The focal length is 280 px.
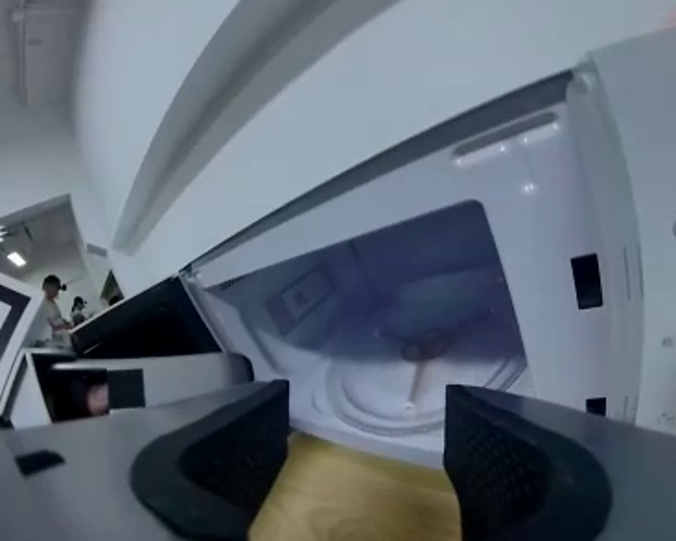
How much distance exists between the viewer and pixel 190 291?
0.283 m

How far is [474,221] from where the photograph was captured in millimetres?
346

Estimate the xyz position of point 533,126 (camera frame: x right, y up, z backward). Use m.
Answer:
(0.062, 0.047, -0.070)

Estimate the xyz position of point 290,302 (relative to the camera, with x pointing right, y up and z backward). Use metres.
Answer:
(-0.069, -0.047, -0.400)

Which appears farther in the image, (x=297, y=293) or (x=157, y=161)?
(x=157, y=161)

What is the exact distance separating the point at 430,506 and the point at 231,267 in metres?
0.256

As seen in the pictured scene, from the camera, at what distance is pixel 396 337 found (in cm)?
35.8

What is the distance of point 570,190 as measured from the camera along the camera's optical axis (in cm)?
7.2

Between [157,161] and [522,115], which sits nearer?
[522,115]

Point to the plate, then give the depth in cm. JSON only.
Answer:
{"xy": [407, 383], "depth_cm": 27.2}

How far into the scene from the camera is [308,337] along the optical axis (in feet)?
1.321

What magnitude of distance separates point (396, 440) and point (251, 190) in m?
0.875

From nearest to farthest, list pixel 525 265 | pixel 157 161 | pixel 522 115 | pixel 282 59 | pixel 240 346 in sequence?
pixel 522 115
pixel 525 265
pixel 240 346
pixel 282 59
pixel 157 161

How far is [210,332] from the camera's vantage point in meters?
0.293

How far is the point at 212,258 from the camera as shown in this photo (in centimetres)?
23.7

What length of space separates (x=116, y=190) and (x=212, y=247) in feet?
5.752

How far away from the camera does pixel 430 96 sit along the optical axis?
47.2cm

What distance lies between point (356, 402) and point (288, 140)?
2.262 ft
